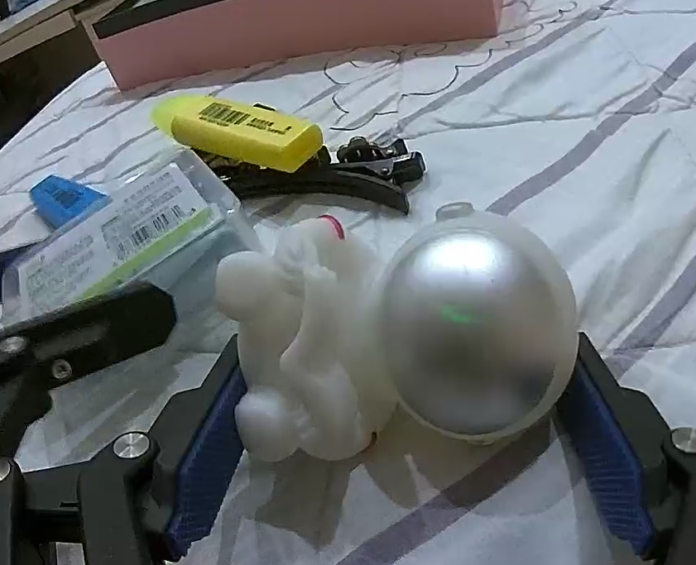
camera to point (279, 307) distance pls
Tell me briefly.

Its depth is about 9.9 cm.

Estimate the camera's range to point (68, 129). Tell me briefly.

About 31.3 cm from the camera.

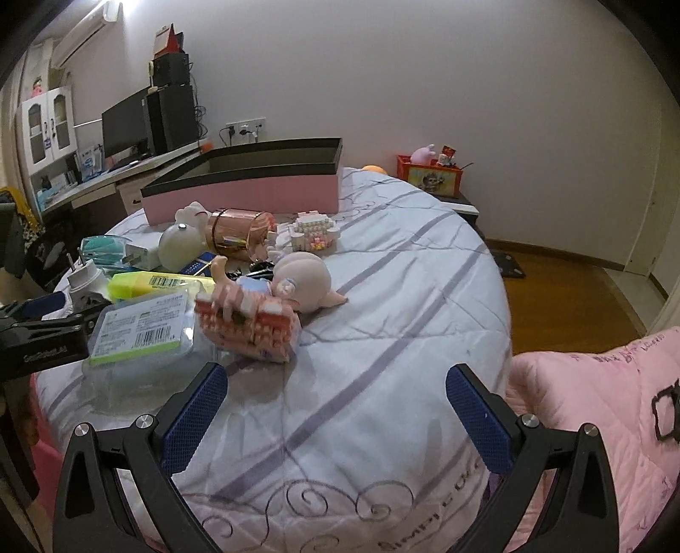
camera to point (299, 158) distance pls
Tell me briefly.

Its depth is about 44.5 cm.

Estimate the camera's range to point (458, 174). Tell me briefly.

About 110.8 cm from the camera.

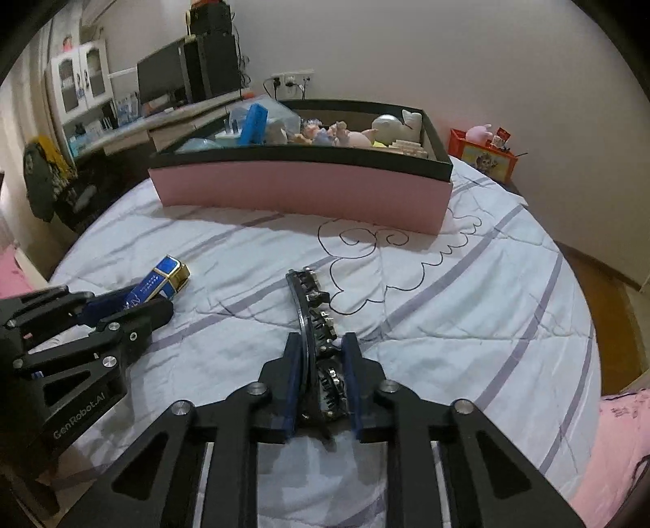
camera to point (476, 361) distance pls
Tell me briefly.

Its depth is about 10.5 cm.

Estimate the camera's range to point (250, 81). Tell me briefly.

About 104.6 cm from the camera.

